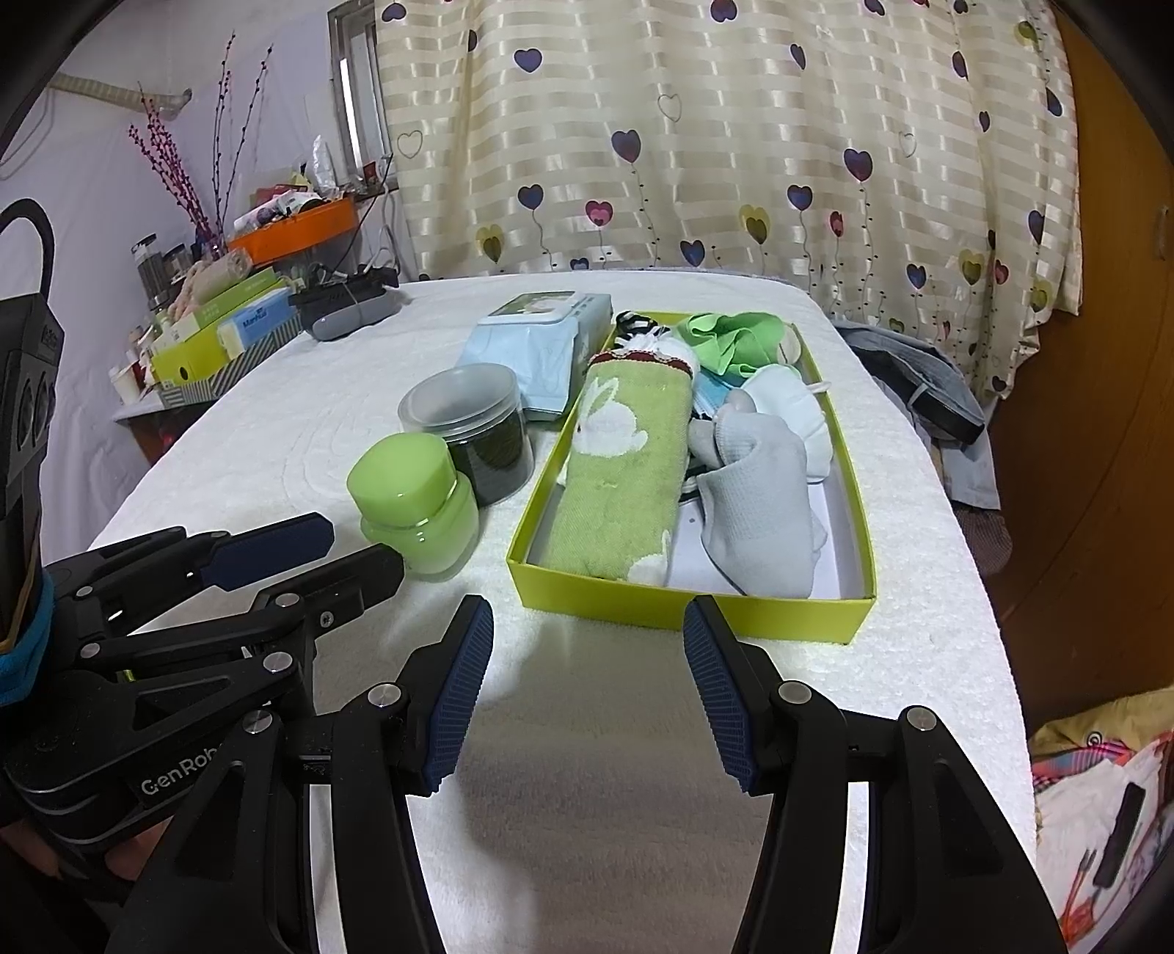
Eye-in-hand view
Of the two, the green rabbit towel at pixel (629,445) and the lime-green box at pixel (821,621), the one nearest the camera is the lime-green box.
The green rabbit towel at pixel (629,445) has a width of 0.052 m.
The grey sock at pixel (764,538) is at a depth of 0.174 m.
Between the green cloth at pixel (739,343) and the green-lidded jar at pixel (413,501), the lens is nearest to the green-lidded jar.
